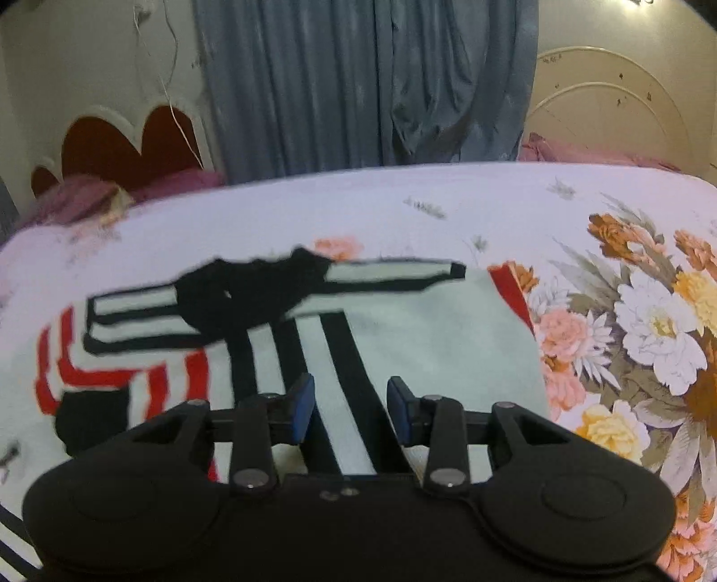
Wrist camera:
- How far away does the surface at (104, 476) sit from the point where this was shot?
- The surface at (104, 476) is at a depth of 4.6 cm.
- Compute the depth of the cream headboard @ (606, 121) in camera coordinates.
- The cream headboard @ (606, 121) appears at a camera distance of 122.3 cm.
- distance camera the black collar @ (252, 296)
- Measured from the camera, the black collar @ (252, 296) is 27.6 cm away.
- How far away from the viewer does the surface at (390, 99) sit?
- The estimated depth of the surface at (390, 99) from the camera is 119.7 cm.
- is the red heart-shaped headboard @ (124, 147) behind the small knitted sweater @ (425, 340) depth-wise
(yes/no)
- Yes.
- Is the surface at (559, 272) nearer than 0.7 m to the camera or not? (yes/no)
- Yes.
